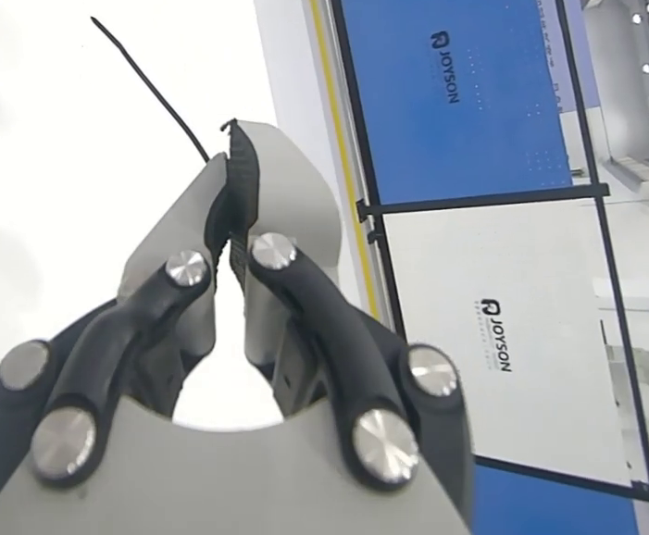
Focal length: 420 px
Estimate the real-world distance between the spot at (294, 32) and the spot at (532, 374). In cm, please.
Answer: 157.1 centimetres
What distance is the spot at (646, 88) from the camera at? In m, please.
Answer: 4.616 metres
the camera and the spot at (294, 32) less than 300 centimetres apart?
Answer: yep
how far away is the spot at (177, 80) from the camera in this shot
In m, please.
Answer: 0.342 metres
